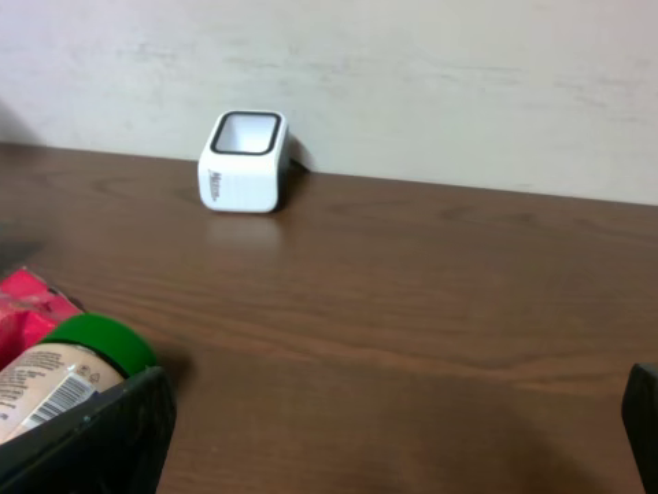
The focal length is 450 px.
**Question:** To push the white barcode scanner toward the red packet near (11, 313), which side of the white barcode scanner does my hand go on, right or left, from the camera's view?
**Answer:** Right

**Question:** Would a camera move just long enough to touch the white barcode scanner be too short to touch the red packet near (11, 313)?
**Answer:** No

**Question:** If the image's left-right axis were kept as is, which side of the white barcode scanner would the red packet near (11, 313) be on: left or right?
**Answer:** Left

